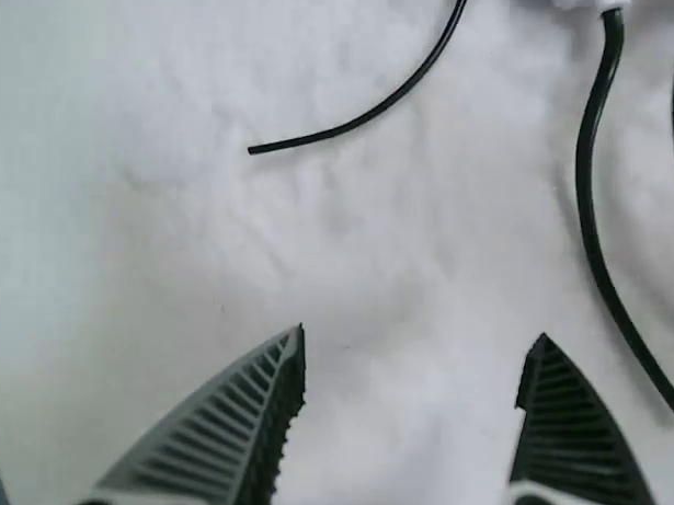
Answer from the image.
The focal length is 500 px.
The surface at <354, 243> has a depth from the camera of 0.16 m.
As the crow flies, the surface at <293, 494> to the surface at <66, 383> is 0.09 m.
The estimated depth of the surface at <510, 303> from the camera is 0.15 m.
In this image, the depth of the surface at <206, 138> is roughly 0.17 m.
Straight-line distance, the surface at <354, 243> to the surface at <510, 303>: 0.05 m.
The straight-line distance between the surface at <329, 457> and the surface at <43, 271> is 0.12 m.
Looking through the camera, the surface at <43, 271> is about 0.18 m away.
